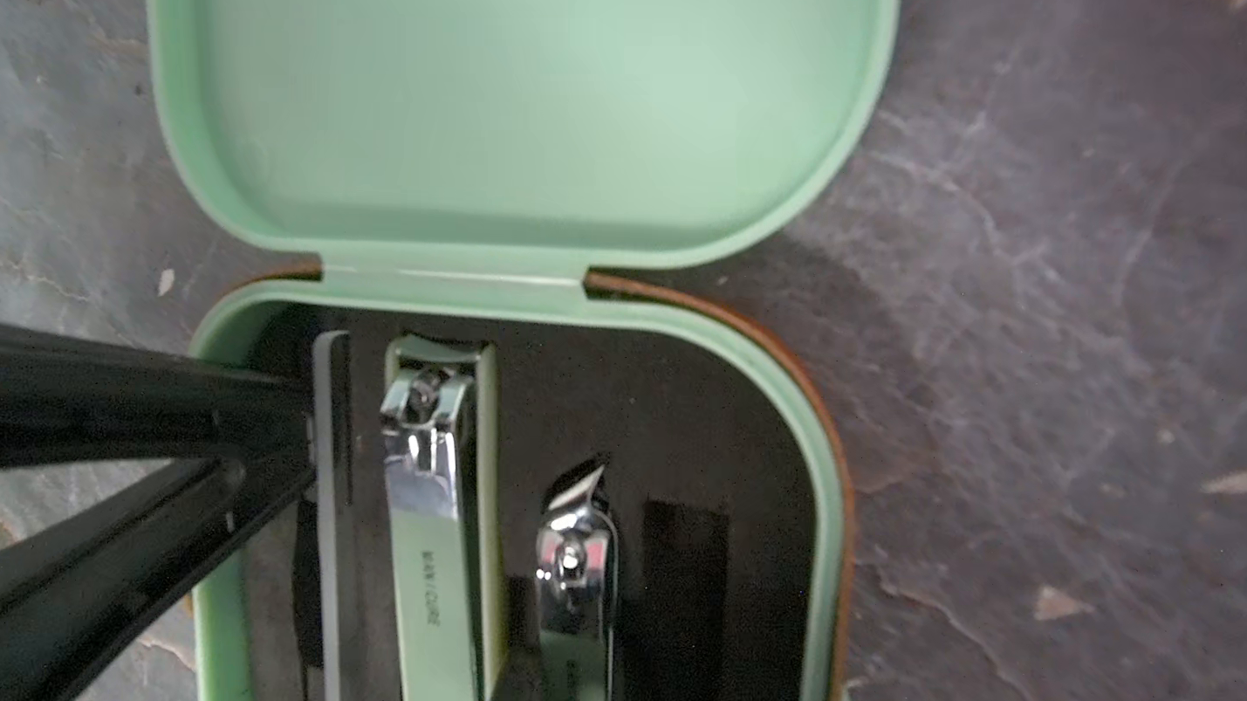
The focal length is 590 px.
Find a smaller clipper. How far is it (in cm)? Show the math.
Position in the image: (575, 532)
Endpoints: (541, 638), (612, 640)
Span in the image = √((612 - 541)² + (640 - 638)²) = 71 px
Actual span ≈ 1.1 cm
Distance from the camera = focal length · actual span / span in the image = 590 · 1.1 / 71 = 9.1 cm
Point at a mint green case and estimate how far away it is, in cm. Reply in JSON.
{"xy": [505, 71], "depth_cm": 8.4}
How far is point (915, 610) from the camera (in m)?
0.086
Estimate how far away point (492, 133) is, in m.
0.086
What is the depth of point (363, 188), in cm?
9.3
